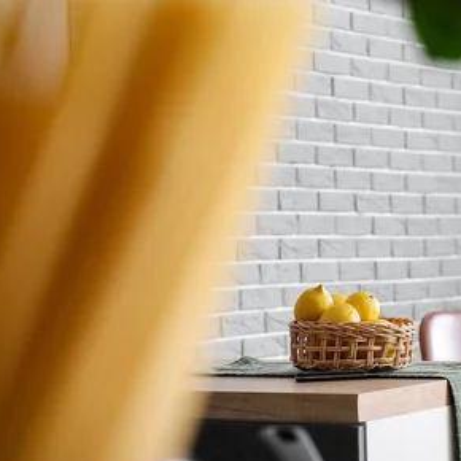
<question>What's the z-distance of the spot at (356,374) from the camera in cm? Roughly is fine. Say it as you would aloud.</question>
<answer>four hundred nine centimetres</answer>
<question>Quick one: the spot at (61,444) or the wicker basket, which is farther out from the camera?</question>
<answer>the wicker basket</answer>
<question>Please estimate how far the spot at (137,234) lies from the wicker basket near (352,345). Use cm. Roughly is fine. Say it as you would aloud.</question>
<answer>two hundred thirty-five centimetres</answer>
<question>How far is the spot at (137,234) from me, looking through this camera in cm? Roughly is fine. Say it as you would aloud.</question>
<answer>one hundred seventy-five centimetres</answer>
